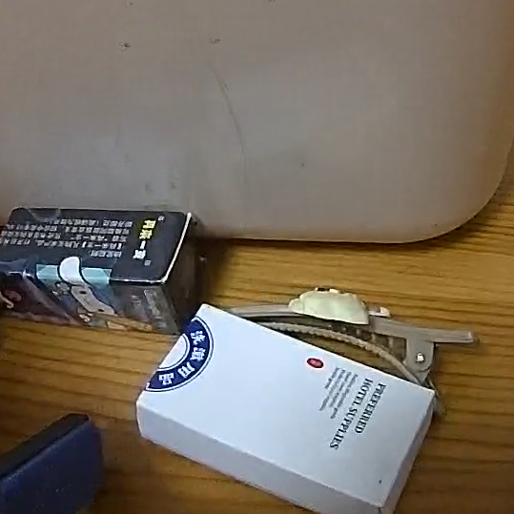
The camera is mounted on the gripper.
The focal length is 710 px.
Query: Is the white box seen at (285, 428) wider than what fits between fingers that open to 0.021 m? (Y/N)
Result: Y.
Query: Which way, right or left, should the cream hair clip be shifted to be centred horizontally in the image?
Result: Left.
Query: in the photo, does the white box seen at (285, 428) have to go down or up to get to the cream hair clip?
Result: Up.
